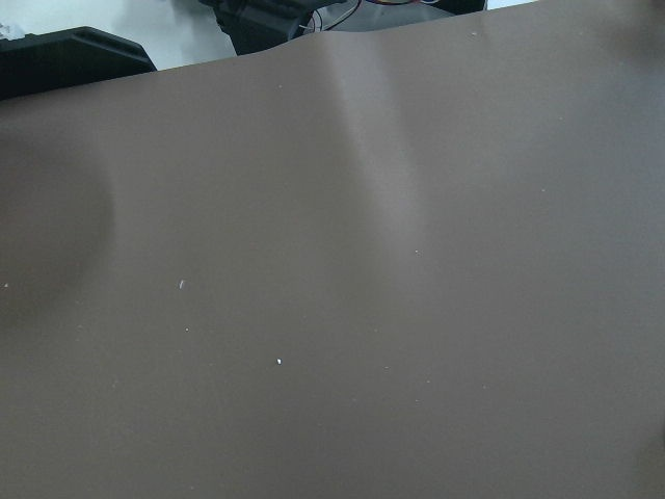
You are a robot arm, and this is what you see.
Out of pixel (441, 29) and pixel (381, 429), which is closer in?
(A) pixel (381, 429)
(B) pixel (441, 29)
(A) pixel (381, 429)
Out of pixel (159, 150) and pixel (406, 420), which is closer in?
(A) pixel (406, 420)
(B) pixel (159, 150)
(A) pixel (406, 420)
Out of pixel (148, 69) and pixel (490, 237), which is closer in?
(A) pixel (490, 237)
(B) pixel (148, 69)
(A) pixel (490, 237)
